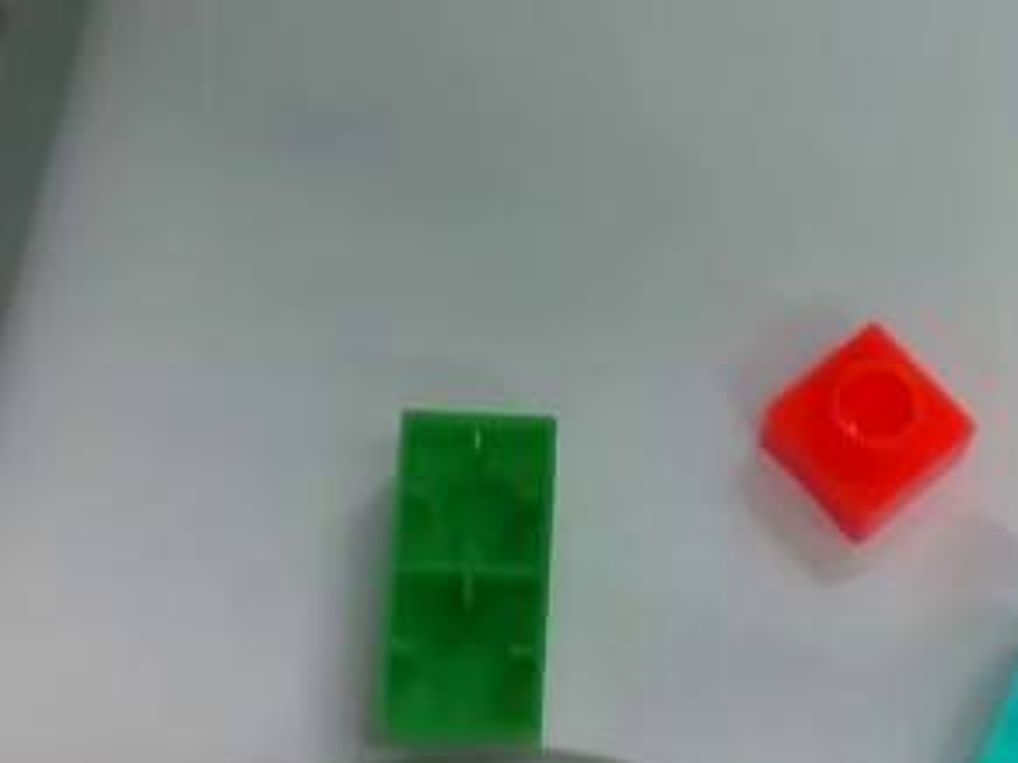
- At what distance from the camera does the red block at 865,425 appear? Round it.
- 8 inches
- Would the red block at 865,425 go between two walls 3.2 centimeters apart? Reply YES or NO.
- YES
